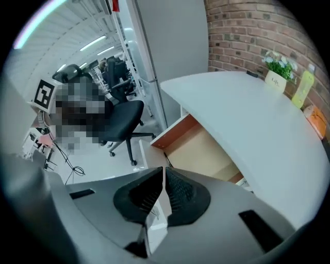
I'm checking: the spot at (193, 85) further than 10 cm from the camera?
yep
I'm checking: the drawer at pixel (206, 150) further than 16 cm from the camera?
yep
I'm checking: the spot at (155, 137) further than 200 cm from the camera?
nope
